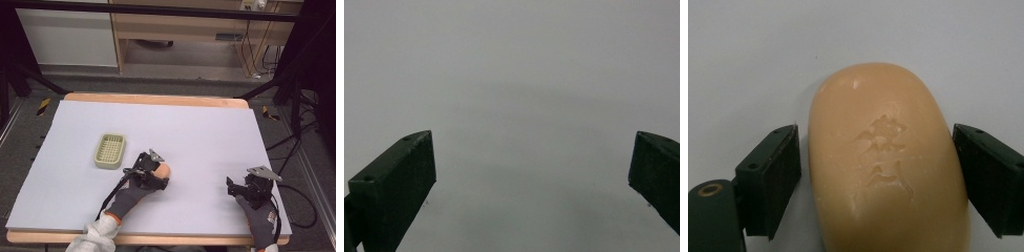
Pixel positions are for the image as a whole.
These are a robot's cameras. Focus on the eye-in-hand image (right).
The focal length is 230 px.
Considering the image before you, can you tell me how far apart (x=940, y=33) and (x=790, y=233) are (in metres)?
0.127

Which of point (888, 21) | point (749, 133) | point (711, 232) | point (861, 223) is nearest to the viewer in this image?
point (711, 232)

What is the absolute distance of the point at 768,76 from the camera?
11.7 centimetres

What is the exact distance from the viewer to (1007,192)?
0.064 meters

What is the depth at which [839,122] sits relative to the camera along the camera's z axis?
8.6 cm

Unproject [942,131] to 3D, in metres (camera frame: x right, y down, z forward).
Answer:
(0.033, 0.002, 0.087)

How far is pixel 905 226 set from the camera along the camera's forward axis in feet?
0.242

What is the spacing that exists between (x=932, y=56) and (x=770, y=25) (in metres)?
0.092

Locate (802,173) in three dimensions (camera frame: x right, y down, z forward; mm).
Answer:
(-21, 19, 90)

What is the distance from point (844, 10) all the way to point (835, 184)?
4.07 inches

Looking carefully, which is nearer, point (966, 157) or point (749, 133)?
point (966, 157)

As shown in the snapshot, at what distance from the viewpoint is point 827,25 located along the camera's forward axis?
0.425 feet

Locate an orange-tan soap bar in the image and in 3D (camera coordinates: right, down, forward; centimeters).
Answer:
(887, 158), at (1.1, 1.1, 7.9)

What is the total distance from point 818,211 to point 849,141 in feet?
0.088

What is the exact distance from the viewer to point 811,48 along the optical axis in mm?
124

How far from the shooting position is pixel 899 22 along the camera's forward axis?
13.1cm

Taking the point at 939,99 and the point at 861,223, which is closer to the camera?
the point at 861,223

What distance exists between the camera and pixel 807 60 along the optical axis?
121 mm
